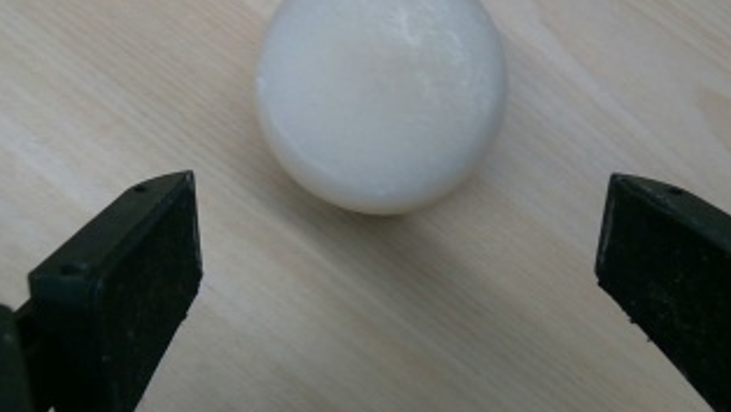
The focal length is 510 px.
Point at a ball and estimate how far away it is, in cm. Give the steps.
Position in the image: (382, 82)
Edges: (269, 29), (491, 140)
Apparent span = sqrt((491 - 269)^2 + (140 - 29)^2) = 248 px
True span ≈ 6.1 cm
Depth = focal length * true span / apparent span = 510 * 6.1 / 248 = 12.5 cm
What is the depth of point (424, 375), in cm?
15.3
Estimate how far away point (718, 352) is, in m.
0.07
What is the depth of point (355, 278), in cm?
15.5
